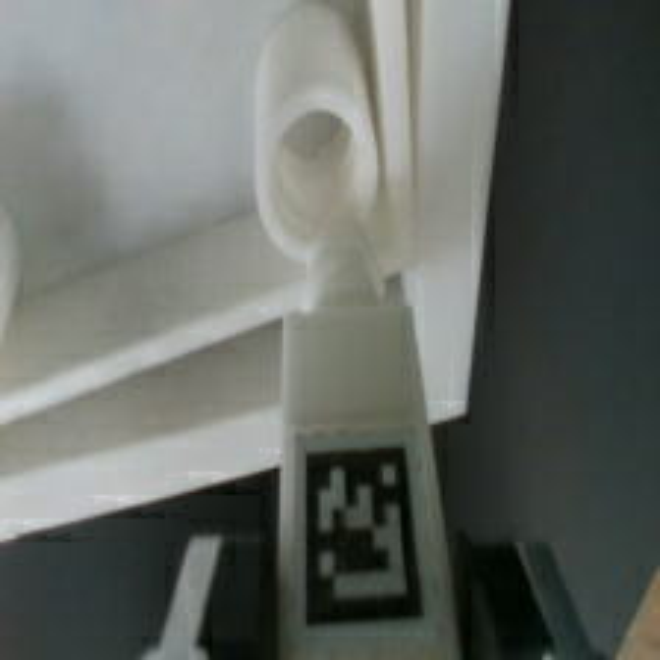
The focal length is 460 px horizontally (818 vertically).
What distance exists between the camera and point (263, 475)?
0.232m

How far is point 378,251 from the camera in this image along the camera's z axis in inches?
5.46

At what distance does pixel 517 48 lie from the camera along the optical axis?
149 mm

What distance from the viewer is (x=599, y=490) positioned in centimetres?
27.1

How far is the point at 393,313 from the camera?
0.091m

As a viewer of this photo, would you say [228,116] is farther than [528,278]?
No

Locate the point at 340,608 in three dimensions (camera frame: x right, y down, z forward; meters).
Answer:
(0.001, 0.024, 0.071)

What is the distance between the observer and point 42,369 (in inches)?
5.90

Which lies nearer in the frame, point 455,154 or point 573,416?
point 455,154

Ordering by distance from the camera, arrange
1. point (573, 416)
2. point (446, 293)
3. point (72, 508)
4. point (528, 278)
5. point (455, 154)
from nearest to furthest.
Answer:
point (455, 154), point (446, 293), point (72, 508), point (528, 278), point (573, 416)

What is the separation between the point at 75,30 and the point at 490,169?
0.119 metres

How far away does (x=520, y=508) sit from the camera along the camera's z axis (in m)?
0.270

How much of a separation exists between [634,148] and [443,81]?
97mm

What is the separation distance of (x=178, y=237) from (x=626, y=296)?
18.7 cm

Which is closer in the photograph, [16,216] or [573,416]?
[16,216]

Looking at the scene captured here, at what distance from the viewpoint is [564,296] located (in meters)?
0.200

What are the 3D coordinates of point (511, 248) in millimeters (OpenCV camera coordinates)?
(70, -17, 185)

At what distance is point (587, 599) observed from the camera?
33.4cm

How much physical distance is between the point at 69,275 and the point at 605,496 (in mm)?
283

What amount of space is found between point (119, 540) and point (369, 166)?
0.186m

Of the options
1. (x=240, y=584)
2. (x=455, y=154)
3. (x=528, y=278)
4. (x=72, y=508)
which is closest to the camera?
(x=240, y=584)

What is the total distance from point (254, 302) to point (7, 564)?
0.187 meters

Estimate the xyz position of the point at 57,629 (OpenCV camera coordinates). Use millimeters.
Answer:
(-161, 99, 271)
